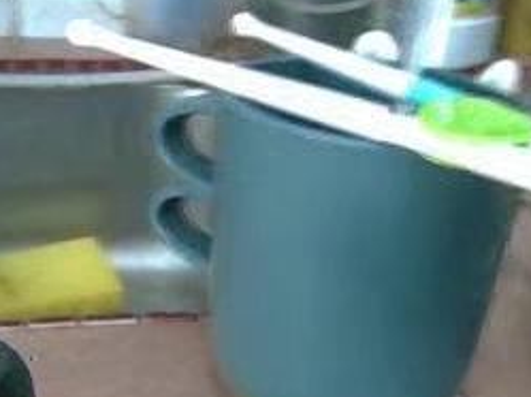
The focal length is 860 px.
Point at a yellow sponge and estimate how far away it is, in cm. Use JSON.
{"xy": [52, 282], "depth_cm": 58.3}
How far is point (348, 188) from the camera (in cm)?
19.9
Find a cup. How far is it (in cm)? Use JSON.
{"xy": [350, 250], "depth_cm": 20.8}
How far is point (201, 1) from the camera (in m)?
0.585
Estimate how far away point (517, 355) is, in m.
0.300
